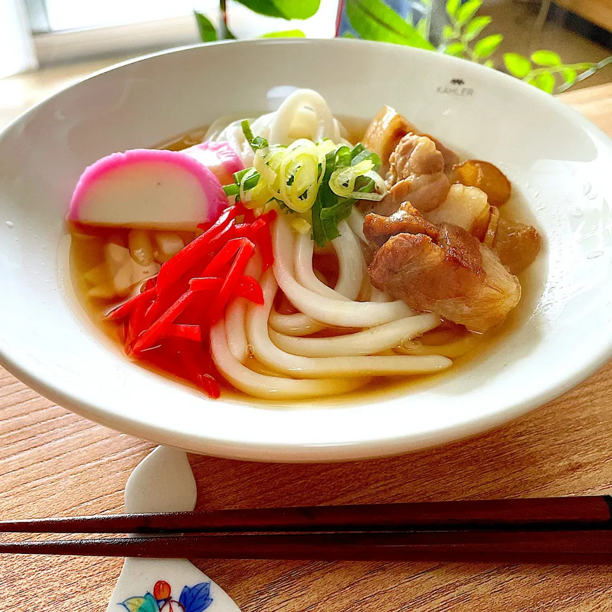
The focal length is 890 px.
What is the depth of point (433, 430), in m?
0.257
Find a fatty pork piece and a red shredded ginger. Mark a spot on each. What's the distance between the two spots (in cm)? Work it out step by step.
Fatty pork piece: at (444, 275), depth ≈ 31.1 cm
Red shredded ginger: at (196, 298), depth ≈ 32.3 cm
Gap in the image plane ≈ 8.9 cm
Depth gap = 32.3 - 31.1 = 1.2 cm
Straight-line distance = √(gap in the image plane² + depth gap²) = √(8.9² + 1.2²) = 9.0 cm
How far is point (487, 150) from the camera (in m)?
0.394
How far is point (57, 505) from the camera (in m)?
0.283
